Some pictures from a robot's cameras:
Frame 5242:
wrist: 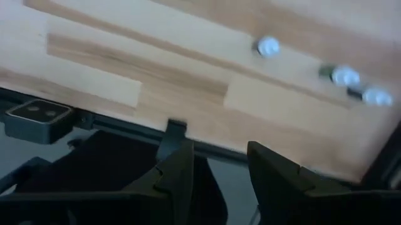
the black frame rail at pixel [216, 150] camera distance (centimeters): 27
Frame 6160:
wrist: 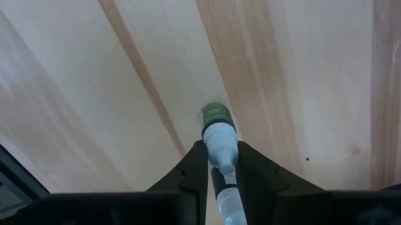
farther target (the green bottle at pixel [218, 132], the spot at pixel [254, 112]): spot at pixel [254, 112]
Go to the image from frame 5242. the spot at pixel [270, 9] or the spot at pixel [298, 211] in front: spot at pixel [298, 211]
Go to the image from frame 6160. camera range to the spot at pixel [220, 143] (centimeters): 10
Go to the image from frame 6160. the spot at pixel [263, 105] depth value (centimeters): 13
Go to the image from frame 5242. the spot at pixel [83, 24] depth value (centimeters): 22
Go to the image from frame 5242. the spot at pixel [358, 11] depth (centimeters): 22
